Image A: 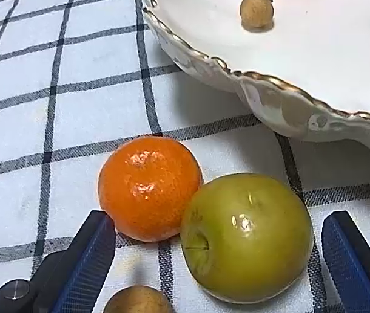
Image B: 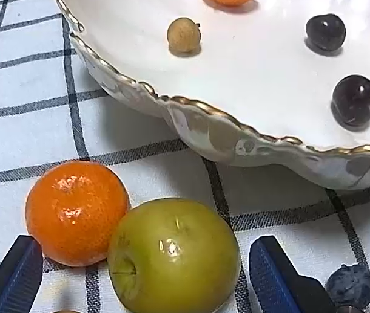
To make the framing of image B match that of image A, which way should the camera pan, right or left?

left

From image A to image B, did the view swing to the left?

no

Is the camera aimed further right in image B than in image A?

yes

